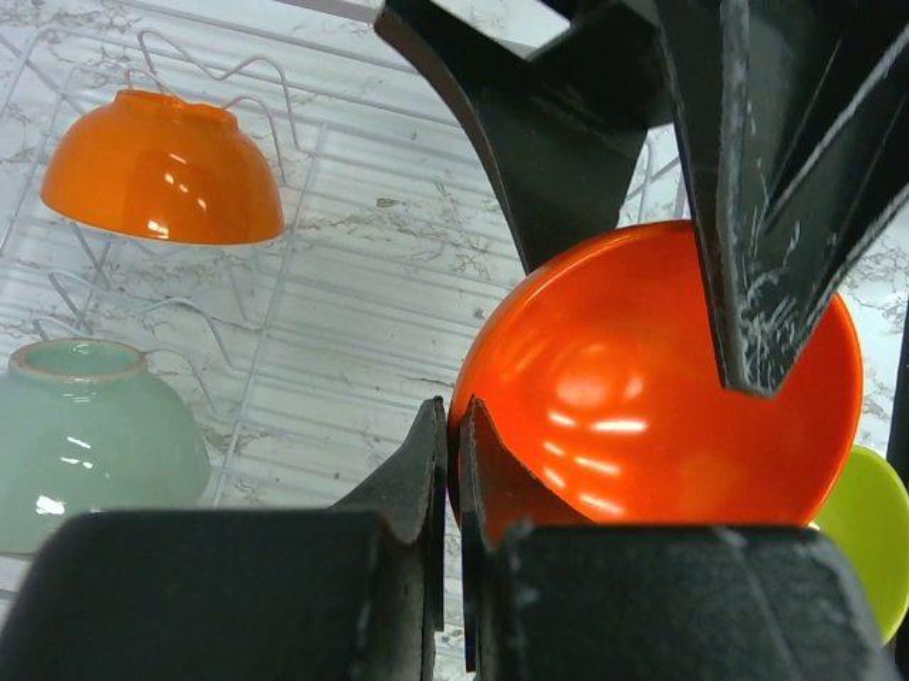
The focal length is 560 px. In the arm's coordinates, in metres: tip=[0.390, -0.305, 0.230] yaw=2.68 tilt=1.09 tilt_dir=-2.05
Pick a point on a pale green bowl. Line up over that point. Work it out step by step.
Pale green bowl: pixel (85, 441)
Spot straight below the gripper: (448, 440)
Gap right in the image ≈ -0.155 m
Gap up in the image ≈ -0.005 m
Image right, in the arm's axes = (cos(yaw), sin(yaw)) = (cos(2.68), sin(2.68)) = (-0.895, 0.445)
Image up, in the arm's axes = (-sin(yaw), cos(yaw)) = (-0.445, -0.895)
Move = gap right * image right + gap up * image up = -0.155 * (-0.895, 0.445) + (-0.005) * (-0.445, -0.895) = (0.141, -0.065) m
Goal = tip + move = (0.390, -0.305) + (0.141, -0.065) = (0.531, -0.370) m
Length of the move = sqrt(0.141^2 + (-0.065)^2) = 0.155 m
Lined up before moving (within 0.02 m)? 0.155 >= 0.02, so no
